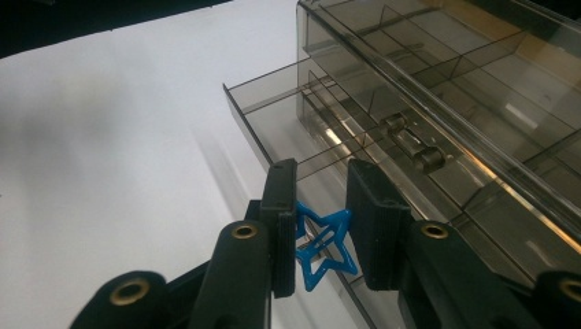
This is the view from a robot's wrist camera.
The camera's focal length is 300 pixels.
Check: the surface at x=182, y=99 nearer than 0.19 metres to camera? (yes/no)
No.
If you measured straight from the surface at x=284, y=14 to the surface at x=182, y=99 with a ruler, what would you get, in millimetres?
Roughly 199 millimetres in a straight line.
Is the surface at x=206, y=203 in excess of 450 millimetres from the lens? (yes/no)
No.
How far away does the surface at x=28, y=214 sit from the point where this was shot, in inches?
Its depth is about 8.6 inches.
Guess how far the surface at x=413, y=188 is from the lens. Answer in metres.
It's about 0.168 metres away.
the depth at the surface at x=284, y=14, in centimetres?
Roughly 40.1 centimetres from the viewpoint.
